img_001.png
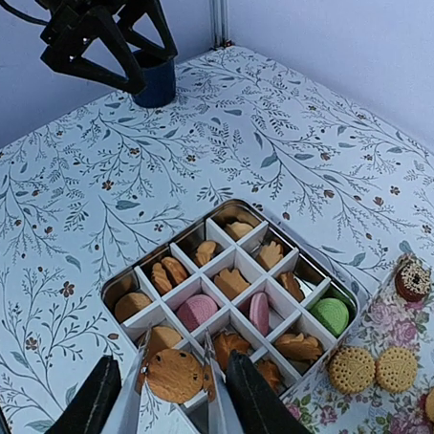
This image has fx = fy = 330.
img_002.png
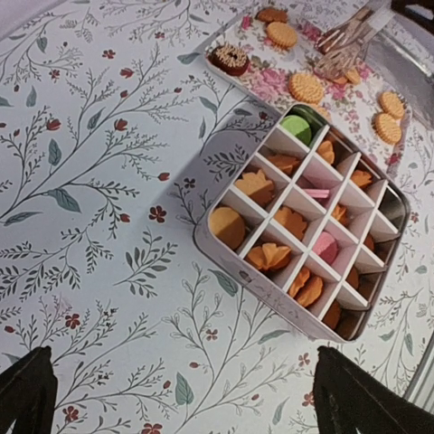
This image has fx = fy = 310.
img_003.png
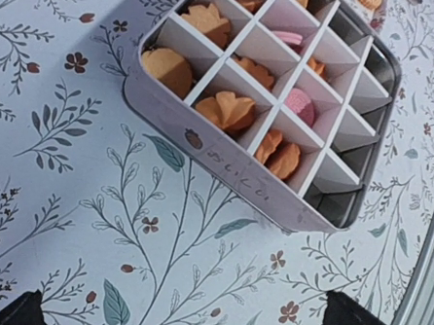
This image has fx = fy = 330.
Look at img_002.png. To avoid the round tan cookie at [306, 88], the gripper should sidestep left.
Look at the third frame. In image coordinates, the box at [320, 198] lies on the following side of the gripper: right.
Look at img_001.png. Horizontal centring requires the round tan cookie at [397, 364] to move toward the left.
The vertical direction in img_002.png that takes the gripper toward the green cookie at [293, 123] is up.
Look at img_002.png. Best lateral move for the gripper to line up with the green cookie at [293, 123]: right.
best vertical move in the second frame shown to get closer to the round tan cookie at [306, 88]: up
